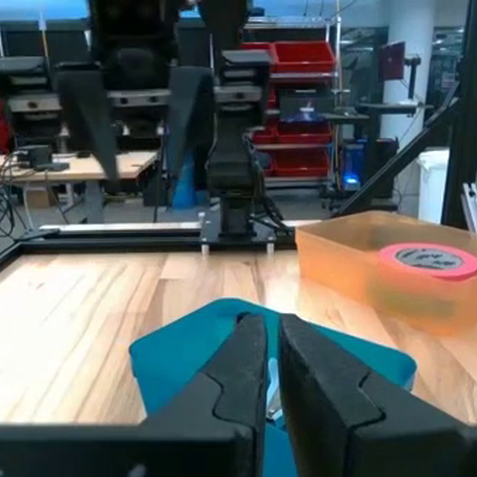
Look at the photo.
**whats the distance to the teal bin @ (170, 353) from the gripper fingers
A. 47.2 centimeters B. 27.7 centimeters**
B

